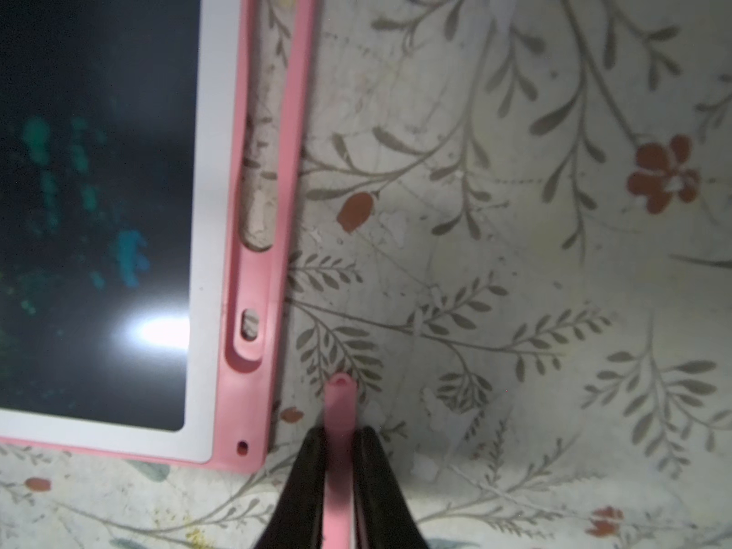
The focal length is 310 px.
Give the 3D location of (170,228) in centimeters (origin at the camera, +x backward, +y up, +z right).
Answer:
(-7.5, 1.1, -5.0)

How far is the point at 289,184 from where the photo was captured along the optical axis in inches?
2.94

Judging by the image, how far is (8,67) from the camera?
0.064m

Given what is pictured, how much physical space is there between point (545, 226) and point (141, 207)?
104mm

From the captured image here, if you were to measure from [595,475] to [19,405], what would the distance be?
0.177 m

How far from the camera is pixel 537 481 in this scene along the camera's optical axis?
4.12 inches

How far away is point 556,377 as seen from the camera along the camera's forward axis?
9.6 cm

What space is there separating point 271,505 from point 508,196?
4.50 inches

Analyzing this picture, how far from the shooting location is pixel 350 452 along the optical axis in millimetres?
94

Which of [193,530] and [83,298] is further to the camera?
[193,530]

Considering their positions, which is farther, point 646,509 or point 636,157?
point 646,509

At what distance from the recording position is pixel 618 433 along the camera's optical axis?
10.2cm

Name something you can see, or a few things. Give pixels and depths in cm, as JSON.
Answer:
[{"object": "pink stylus", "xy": [339, 404], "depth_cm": 9.1}]

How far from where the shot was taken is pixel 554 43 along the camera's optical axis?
0.246 ft

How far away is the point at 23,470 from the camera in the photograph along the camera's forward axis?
91 millimetres

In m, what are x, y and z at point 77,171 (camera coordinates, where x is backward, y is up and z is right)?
(-0.070, 0.024, -0.071)

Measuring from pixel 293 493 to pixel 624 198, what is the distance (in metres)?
0.106
